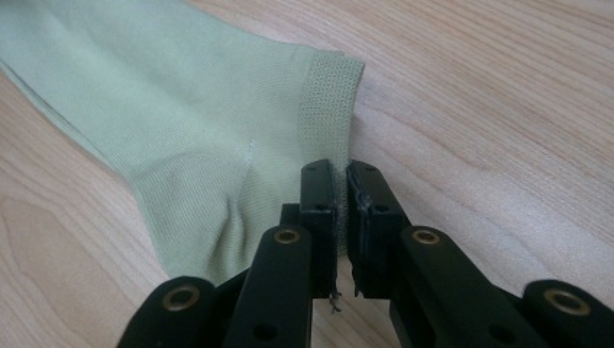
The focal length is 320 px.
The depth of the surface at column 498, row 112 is 12.1 centimeters.
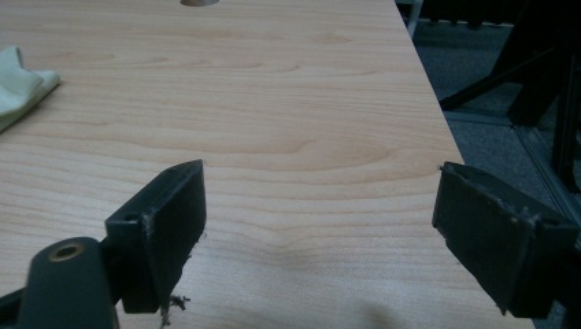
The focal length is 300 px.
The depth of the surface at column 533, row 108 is 131.5 centimeters.
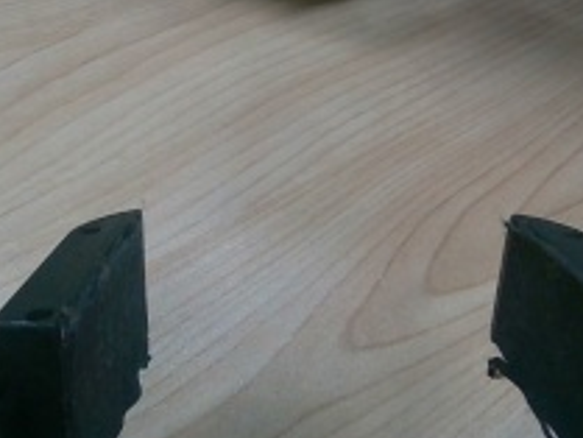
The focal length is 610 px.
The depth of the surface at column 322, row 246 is 15.7 centimeters.
